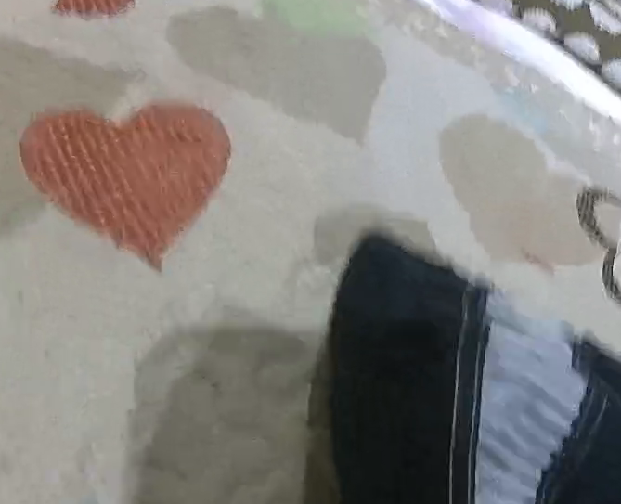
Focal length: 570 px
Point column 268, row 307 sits 8.3 inches from the camera.
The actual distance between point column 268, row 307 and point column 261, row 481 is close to 2.6 inches.
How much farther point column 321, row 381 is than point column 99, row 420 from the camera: 1.4 inches.
